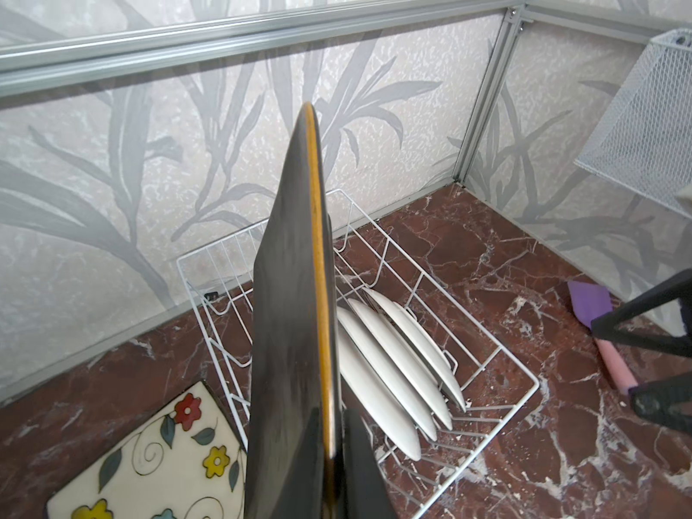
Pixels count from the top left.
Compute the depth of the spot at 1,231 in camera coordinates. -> 0.348 metres
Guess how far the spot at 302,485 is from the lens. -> 0.064 metres
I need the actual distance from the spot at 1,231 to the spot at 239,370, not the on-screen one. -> 0.350 metres
